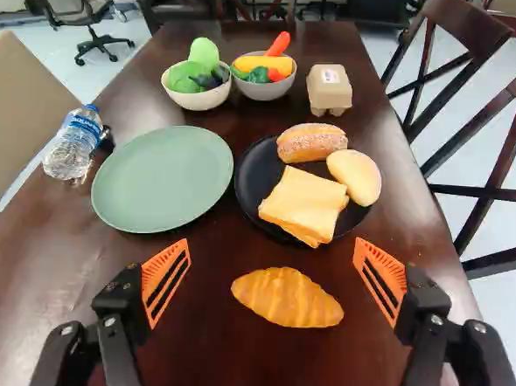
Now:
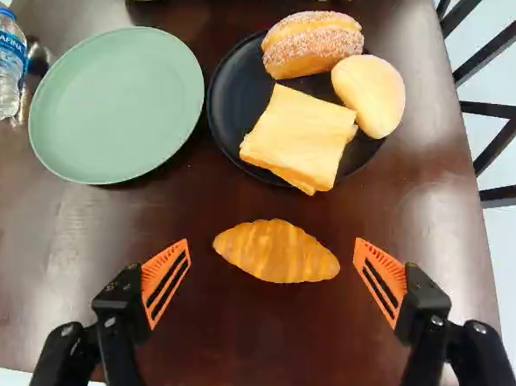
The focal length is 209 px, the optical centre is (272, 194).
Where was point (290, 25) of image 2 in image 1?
[297, 130]
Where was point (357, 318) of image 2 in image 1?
[364, 371]
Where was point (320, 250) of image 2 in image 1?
[325, 295]
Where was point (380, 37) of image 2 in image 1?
[360, 142]
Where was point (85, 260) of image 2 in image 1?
hidden
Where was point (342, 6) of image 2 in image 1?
[332, 121]
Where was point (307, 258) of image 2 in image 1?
[314, 301]
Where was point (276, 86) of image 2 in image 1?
[287, 167]
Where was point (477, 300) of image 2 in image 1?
hidden
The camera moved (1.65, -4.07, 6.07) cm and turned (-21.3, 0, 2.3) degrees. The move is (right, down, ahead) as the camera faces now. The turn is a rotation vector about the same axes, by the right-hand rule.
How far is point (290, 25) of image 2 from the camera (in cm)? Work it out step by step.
Same point in image 1: (297, 130)
Lens distortion: small
Without the rotation = (297, 130) rotated by (21.3, 0, -2.3) degrees = (298, 28)
Parallax in x = 298 - 290 = 8 px, too small to triangulate
Depth ≈ 26.2 cm
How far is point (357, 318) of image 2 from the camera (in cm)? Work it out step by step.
Same point in image 1: (364, 371)
Lens distortion: small
Without the rotation = (364, 371) rotated by (21.3, 0, -2.3) degrees = (351, 263)
Parallax in y = 263 - 318 = -55 px
Pixels from centre = 263 - 194 = 69 px
Depth = (focal length × move down - pixels from centre × move ahead) / parallax = (209 × (-4.07) - 69 × 6.07) / (-55) = (-850.63 - 418.83) / (-55) = -1269.46 / (-55) = 23.1 cm
